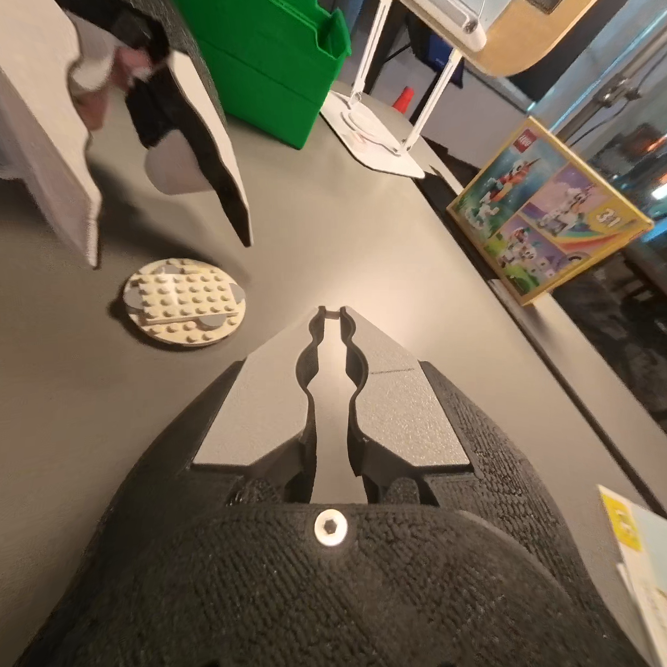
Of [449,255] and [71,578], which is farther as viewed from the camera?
[449,255]

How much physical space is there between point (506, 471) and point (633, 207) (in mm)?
392

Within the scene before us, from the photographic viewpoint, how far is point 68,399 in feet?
0.397

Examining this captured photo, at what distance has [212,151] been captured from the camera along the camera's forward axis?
0.533 feet

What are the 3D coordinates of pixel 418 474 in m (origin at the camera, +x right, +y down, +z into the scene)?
(0.019, 0.032, 0.063)

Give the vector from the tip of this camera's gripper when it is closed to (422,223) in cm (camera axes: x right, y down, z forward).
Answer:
(12.3, -13.8, 23.3)

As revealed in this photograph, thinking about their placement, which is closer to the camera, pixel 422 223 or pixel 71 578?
pixel 71 578

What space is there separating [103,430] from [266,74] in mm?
334

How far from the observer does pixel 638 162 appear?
3.882m

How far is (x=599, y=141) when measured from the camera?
3.714 m

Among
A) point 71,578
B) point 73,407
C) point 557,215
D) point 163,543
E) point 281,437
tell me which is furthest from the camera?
point 557,215

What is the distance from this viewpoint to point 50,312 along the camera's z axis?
5.31 inches

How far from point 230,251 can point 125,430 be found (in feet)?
0.435

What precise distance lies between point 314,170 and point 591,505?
1.384 ft

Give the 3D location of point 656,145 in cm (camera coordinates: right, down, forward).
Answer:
(434.3, -253.2, 376.0)

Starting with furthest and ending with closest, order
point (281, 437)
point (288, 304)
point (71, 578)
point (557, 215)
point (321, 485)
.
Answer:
point (557, 215), point (288, 304), point (321, 485), point (71, 578), point (281, 437)

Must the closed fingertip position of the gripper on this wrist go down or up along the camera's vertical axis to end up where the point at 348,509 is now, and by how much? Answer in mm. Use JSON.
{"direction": "down", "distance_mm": 47}

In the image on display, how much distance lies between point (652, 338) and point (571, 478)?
2.694m

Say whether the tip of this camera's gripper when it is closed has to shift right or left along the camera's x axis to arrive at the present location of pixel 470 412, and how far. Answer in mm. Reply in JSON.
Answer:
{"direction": "right", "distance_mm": 38}

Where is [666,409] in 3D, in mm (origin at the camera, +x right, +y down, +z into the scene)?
(2077, 476, 1747)

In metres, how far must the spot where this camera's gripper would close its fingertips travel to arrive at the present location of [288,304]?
0.061

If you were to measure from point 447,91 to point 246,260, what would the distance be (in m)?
3.898

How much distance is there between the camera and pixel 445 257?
36.3 centimetres

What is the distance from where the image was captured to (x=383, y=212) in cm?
35.0

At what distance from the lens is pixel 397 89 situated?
2649mm

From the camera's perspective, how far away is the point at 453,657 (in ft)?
0.122

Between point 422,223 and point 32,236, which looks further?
point 422,223
